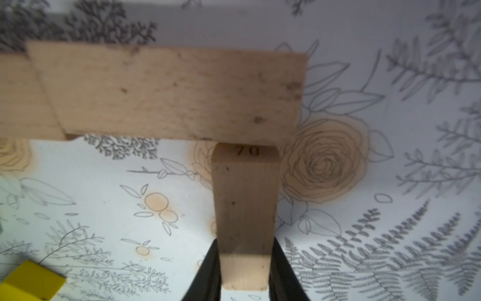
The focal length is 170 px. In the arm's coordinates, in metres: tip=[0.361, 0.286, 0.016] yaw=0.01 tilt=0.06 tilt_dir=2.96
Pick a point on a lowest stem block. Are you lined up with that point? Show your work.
Lowest stem block: at (239, 230)
Going straight down, the gripper lands at: (243, 247)
Error right in the image: about -0.001 m
Error up in the image: about 0.026 m
Image right, in the arm's axes = (cos(yaw), sin(yaw)) = (cos(0.01), sin(0.01)) = (1.000, 0.010)
Image up, in the arm's axes = (-sin(yaw), cos(yaw)) = (-0.010, 1.000)
Move = error right * image right + error up * image up = -0.001 * (1.000, 0.010) + 0.026 * (-0.010, 1.000) = (-0.001, 0.026) m
Goal = tip + move = (0.361, 0.286) + (-0.001, 0.026) = (0.360, 0.312) m
Length of the move = sqrt((-0.001)^2 + 0.026^2) = 0.026 m
Lined up (within 0.02 m)? 0.026 >= 0.02, so no
